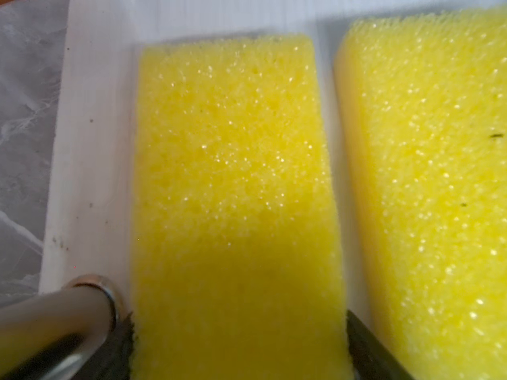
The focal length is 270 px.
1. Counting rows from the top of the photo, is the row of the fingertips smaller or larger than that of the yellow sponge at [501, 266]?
larger
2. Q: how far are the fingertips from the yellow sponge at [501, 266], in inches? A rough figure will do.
3 in
